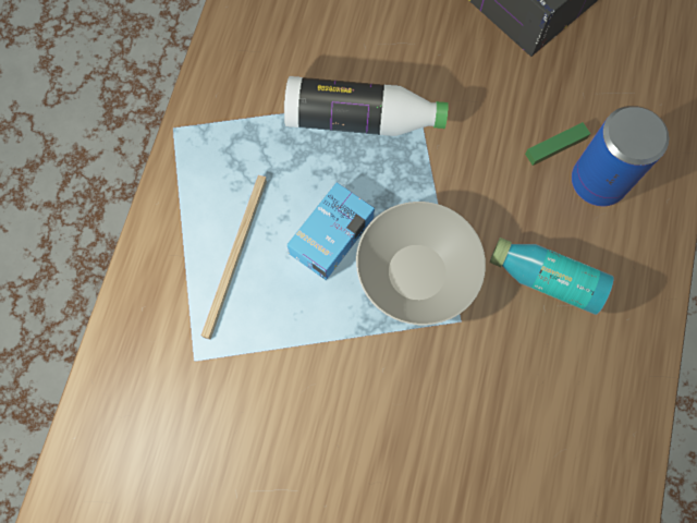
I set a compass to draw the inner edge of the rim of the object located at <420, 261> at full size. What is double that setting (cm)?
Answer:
13.4
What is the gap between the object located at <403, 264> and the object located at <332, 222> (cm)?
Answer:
1.0
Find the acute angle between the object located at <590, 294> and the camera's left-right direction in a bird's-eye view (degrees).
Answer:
24
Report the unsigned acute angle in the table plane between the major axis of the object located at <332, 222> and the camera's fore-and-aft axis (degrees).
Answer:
35
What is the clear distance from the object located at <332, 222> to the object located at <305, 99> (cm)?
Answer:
6.8
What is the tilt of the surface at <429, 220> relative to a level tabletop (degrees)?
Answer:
47
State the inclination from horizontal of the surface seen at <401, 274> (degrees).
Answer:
0
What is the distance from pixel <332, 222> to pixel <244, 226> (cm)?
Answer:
10.1
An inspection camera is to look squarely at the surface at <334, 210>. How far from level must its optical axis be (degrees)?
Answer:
90
